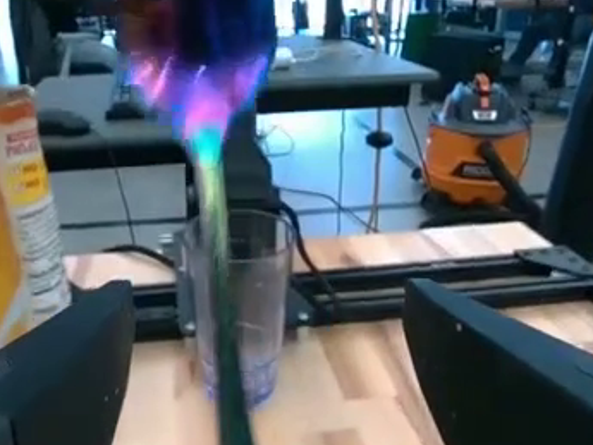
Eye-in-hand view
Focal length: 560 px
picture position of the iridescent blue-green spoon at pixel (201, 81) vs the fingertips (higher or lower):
Higher.
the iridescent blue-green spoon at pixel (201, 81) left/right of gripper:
Left.
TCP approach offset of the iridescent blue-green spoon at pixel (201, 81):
1.8 cm.
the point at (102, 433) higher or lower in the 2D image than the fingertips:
Lower.
